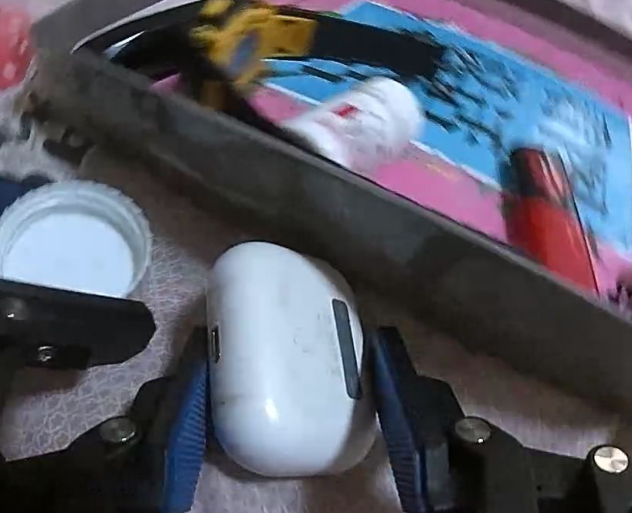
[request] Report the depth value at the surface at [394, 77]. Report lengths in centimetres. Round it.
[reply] ~19 cm
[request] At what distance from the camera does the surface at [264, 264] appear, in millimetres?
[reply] ~114 mm
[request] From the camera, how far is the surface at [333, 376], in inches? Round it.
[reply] ~4 in
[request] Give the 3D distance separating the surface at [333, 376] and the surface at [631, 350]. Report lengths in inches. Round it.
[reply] ~3 in
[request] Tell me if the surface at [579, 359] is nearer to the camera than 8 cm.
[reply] nope
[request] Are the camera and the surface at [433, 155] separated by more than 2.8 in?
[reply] yep
